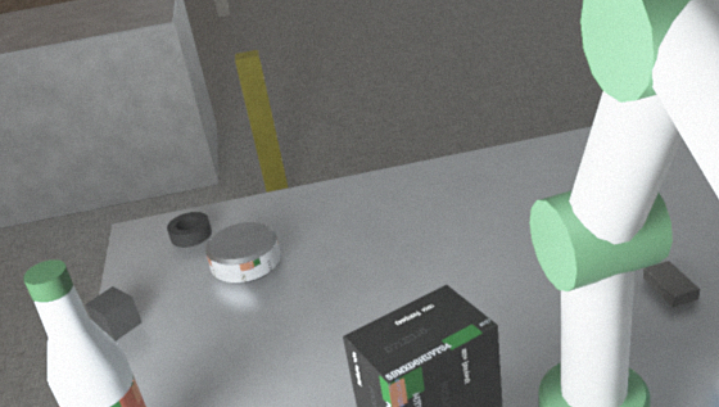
the block at <672, 284> depth (from camera): 80.2 centimeters
depth to the bottle at <98, 393>: 61.1 centimeters
camera depth of the box at <429, 399>: 57.2 centimeters
the block at <672, 284> to the bottle at <98, 393> dist: 55.3 centimeters
deeper object, the spot at pixel <461, 78> vs the can at <243, 252>: the spot at pixel <461, 78>
